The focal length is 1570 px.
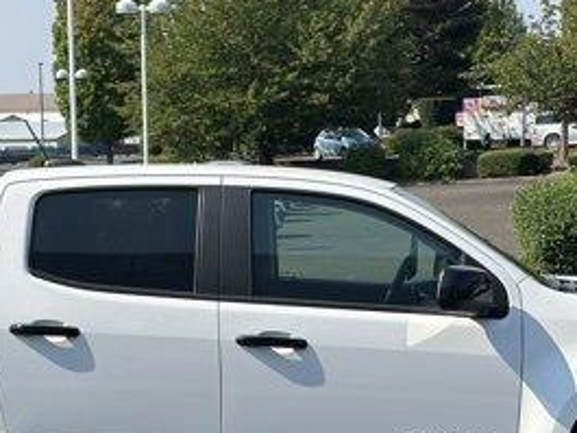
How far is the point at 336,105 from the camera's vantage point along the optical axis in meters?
46.3

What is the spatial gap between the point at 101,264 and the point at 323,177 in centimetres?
96

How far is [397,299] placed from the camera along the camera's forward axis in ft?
20.3

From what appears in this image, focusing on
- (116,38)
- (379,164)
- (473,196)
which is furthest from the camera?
(116,38)

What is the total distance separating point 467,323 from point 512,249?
59.3 feet

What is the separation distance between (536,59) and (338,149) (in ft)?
33.8

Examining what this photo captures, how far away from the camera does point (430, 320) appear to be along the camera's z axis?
6.07 meters

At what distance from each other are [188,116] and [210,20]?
2784 millimetres

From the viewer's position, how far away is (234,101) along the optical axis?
44.9 m

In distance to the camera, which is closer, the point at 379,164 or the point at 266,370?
the point at 266,370

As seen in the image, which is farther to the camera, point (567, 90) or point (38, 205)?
point (567, 90)

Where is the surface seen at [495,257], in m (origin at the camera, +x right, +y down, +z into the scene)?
(0.81, 0.16, 6.23)

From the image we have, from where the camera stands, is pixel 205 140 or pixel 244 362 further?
pixel 205 140

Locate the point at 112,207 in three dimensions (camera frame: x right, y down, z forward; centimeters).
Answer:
(-72, -4, 635)

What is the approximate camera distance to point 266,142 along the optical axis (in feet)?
151

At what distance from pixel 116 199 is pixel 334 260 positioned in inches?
36.4

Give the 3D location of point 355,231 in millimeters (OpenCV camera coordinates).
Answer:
(269, 62, 6297)

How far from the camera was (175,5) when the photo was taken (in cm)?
4631

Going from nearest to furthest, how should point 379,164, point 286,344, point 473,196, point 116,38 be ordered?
point 286,344 → point 473,196 → point 379,164 → point 116,38

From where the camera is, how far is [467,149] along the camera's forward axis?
2566 inches

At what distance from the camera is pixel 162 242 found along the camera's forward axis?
6.28 metres

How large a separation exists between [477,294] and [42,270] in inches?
67.7

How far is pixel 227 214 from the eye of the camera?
6.29 m
